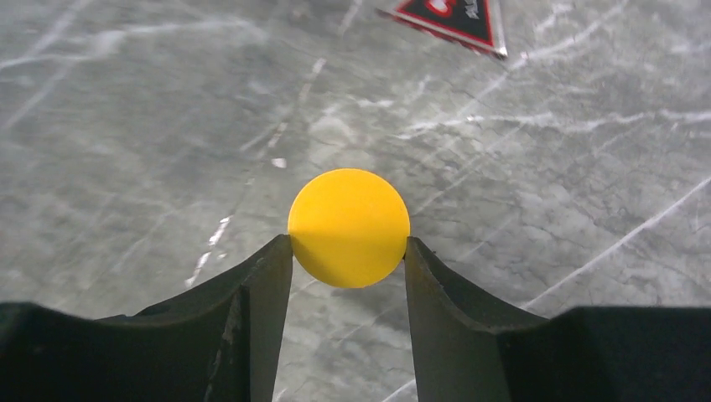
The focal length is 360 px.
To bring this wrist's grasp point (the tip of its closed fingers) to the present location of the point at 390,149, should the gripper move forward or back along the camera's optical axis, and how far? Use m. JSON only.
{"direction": "forward", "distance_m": 0.046}

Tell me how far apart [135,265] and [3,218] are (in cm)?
8.5

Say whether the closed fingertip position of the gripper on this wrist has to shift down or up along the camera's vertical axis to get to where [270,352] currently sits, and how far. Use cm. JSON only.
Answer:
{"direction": "down", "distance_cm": 2.7}

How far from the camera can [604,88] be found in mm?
187

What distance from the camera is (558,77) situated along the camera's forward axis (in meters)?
0.189

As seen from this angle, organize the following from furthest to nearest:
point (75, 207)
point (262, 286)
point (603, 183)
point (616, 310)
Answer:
point (75, 207) > point (603, 183) > point (262, 286) > point (616, 310)

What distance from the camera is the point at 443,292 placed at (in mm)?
87

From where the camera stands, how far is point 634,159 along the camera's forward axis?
187mm

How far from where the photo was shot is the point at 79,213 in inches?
8.23

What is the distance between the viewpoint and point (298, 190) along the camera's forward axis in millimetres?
199

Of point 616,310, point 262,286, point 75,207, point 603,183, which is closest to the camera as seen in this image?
point 616,310

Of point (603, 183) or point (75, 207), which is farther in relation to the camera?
point (75, 207)

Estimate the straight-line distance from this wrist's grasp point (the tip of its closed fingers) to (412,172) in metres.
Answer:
0.065

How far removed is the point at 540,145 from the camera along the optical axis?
190 mm

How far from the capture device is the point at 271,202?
0.659ft

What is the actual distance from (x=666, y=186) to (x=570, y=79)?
0.243ft

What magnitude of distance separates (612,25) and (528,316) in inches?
7.30

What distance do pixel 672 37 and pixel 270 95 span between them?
211mm

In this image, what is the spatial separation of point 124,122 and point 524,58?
223 millimetres

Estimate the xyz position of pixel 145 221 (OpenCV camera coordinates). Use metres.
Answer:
(-0.124, 0.013, 0.206)

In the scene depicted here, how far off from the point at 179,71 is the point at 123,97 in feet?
0.119

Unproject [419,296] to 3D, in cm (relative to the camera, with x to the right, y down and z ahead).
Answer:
(1.6, 2.7, 10.1)

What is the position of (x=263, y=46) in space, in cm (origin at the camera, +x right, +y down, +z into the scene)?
(-5.4, -8.4, 19.9)

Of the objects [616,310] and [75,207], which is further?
[75,207]

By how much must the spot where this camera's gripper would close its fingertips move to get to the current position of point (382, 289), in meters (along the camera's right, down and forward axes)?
(0.017, 0.030, 0.048)

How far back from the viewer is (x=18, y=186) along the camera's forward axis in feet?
0.693
